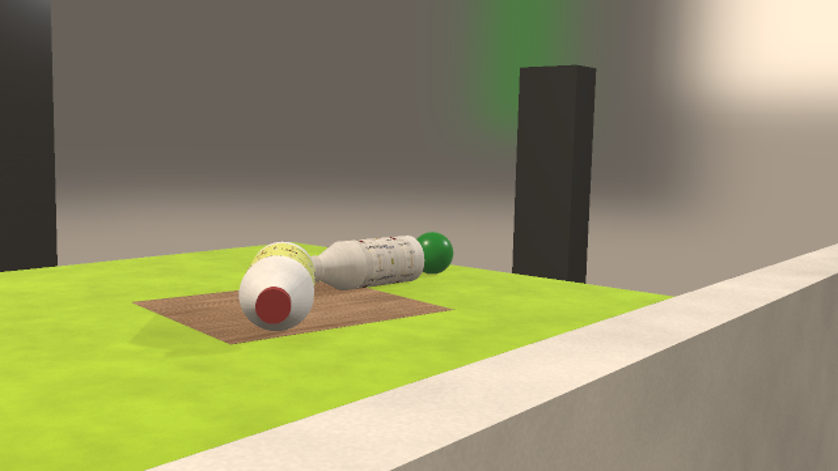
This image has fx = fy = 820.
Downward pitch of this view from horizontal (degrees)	7
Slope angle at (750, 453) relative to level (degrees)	90
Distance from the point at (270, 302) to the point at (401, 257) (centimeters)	31.4
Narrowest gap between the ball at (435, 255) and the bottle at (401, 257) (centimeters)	3.7
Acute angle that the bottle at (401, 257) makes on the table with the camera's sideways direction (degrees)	45
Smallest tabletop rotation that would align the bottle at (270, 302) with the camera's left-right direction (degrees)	83
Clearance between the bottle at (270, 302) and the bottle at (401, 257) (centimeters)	4.3
